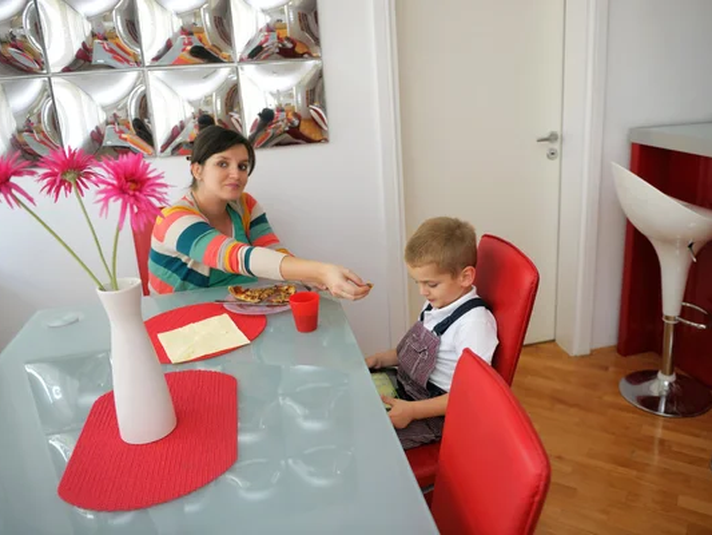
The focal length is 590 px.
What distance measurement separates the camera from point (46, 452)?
1.04 m

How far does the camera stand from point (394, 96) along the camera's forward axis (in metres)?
2.34

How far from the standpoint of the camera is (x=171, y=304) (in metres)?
1.71

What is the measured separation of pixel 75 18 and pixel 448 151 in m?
1.53

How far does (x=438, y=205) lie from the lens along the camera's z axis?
8.78 ft

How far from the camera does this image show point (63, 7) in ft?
6.80

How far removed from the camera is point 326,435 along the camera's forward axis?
1044 mm

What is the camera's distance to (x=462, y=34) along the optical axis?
8.15ft

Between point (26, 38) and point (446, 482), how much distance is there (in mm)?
2051

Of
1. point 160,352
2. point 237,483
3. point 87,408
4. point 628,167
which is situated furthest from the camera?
point 628,167

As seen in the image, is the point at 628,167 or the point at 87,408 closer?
the point at 87,408

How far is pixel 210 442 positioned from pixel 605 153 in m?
2.18

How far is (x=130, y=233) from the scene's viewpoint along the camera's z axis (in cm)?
230

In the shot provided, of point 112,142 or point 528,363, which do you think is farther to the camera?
point 528,363

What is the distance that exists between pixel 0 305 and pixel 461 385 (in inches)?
81.5

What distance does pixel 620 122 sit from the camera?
2.55 m

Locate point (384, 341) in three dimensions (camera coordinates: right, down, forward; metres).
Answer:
(0.13, 0.33, 2.65)

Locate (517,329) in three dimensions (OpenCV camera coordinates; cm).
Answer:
(37, 14, 135)

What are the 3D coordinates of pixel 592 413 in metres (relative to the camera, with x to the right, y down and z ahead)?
(0.95, 0.59, 2.39)

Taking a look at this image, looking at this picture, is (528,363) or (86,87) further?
(528,363)

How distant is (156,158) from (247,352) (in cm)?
119

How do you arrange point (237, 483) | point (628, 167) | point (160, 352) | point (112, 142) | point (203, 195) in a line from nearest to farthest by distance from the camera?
point (237, 483) → point (160, 352) → point (203, 195) → point (112, 142) → point (628, 167)

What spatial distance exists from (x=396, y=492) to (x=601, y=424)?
5.61 feet
